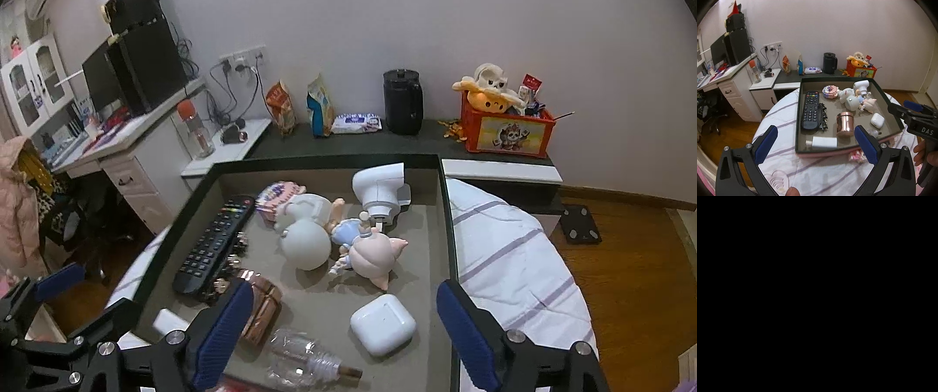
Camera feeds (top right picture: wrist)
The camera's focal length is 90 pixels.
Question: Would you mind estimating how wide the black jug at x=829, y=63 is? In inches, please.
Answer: 6.2 in

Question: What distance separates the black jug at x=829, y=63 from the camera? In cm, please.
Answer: 93.7 cm

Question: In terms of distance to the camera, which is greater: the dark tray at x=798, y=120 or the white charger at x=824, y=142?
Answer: the dark tray

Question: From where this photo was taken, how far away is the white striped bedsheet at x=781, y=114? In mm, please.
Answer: 267 mm

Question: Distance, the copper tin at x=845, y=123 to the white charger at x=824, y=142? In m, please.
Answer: 0.061 m

